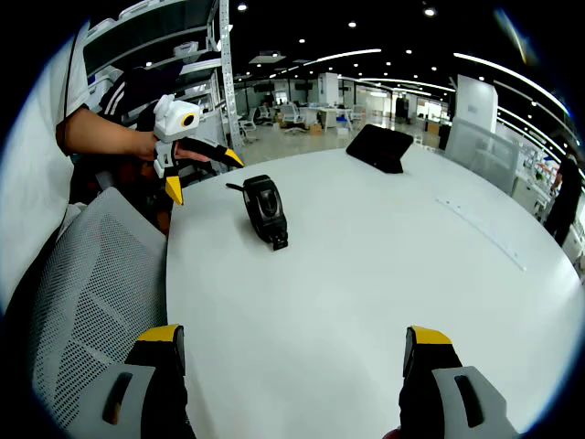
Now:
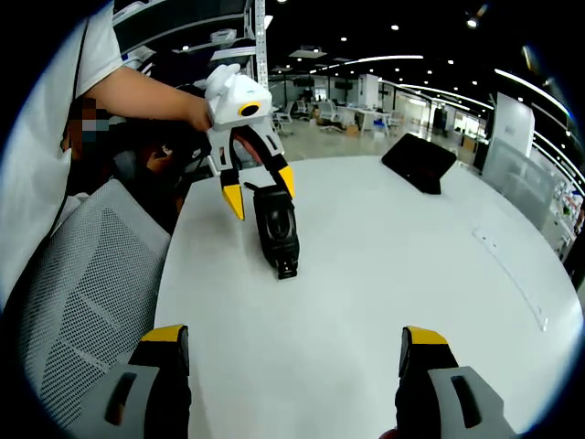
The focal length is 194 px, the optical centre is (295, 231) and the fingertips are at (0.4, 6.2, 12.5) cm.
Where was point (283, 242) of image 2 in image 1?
[273, 219]
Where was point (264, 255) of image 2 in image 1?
[257, 234]
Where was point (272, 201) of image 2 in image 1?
[261, 186]
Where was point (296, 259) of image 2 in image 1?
[285, 232]
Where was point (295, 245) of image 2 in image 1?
[283, 221]
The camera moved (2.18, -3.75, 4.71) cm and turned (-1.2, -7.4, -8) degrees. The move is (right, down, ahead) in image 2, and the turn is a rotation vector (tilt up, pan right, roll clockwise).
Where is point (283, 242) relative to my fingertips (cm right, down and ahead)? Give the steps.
Same point in image 1: (273, 219)
Lens distortion: small
Without the rotation = (273, 219) rotated by (1.2, 7.4, 8) degrees = (300, 214)
Shift in y = 214 - 242 = -28 px
Pixels from centre = 214 - 231 = -17 px
Depth = (focal length * move down - pixels from centre * move ahead) / shift = (194 * (-3.75) - (-17) * 4.71) / (-28) = (-727.5 - (-80.07)) / (-28) = -647.43 / (-28) = 23.1 cm
Right of the camera = (x - centre x) * depth / focal length = (283 - 295) * 23.1 / 194 = -1.4 cm
Down from the camera = (y - centre y) * depth / focal length = (242 - 231) * 23.1 / 194 = 1.3 cm
From the fingertips = (right, down, depth) - fingertips = (-1.4, 1.3, 23.1) - (0.4, 6.2, 12.5) = (-1.8, -4.9, 10.6) cm
If I closed now, would that point be between the fingertips? no
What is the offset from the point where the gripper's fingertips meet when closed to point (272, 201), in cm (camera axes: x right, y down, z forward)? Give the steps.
Same point in image 1: (261, 186)
Lens distortion: too large to triangulate
Estimated depth ≈ 22.6 cm
Right of the camera = (x - centre x) * depth / focal length = (272 - 295) * 22.6 / 194 = -2.7 cm
Down from the camera = (y - centre y) * depth / focal length = (201 - 231) * 22.6 / 194 = -3.5 cm
From the fingertips = (right, down, depth) - fingertips = (-2.7, -3.5, 22.6) - (0.4, 6.2, 12.5) = (-3.1, -9.7, 10.1) cm
If I closed now, would that point be between the fingertips? no
